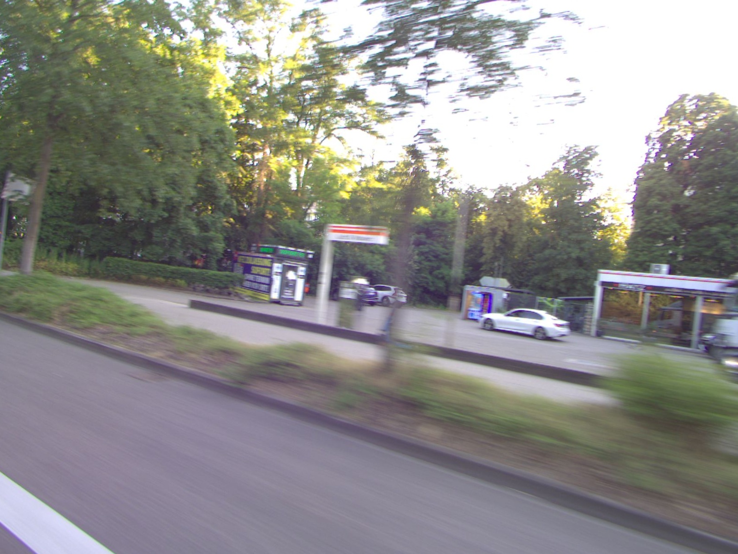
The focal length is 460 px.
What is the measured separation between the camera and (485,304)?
31.1 meters

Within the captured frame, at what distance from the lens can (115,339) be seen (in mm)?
8008

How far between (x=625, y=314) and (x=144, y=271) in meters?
28.6

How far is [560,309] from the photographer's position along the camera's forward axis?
40112 mm

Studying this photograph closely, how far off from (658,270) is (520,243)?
570 inches

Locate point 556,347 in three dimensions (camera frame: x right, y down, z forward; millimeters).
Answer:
(8557, 3113, 20977)

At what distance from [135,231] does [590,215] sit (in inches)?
1466

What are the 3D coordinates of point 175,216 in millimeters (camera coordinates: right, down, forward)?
(-11324, -3371, 26292)

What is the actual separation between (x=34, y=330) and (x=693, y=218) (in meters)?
45.0

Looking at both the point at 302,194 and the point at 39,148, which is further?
the point at 302,194

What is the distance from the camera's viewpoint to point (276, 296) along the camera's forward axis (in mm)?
26897

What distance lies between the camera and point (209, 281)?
2606 cm

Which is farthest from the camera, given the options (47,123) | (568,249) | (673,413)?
(568,249)

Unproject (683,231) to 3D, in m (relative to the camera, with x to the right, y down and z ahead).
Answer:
(31.52, -4.37, 46.84)

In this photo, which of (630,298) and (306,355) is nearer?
(306,355)

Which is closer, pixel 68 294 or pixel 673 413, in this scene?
pixel 673 413

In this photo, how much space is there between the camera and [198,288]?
1119 inches

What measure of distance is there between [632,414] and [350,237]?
8.70 m

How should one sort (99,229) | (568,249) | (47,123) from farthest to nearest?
(568,249)
(99,229)
(47,123)

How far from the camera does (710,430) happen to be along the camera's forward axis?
4718mm

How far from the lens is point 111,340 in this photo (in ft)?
25.5

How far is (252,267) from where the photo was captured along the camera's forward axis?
28764 mm

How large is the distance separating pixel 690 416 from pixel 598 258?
4161cm
